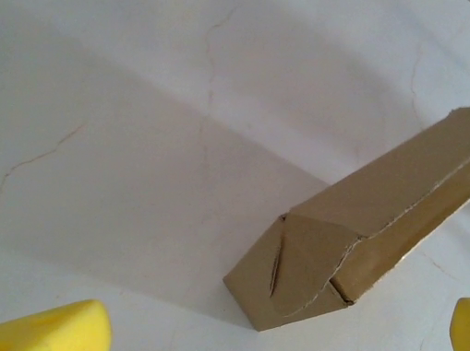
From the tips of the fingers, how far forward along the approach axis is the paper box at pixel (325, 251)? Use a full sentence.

Projected onto the approach axis, the distance from the fingertips to the paper box comes to 45 millimeters.

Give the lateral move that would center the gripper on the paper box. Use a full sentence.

Laterally, the paper box lies away from the gripper tips by 18 millimeters right.

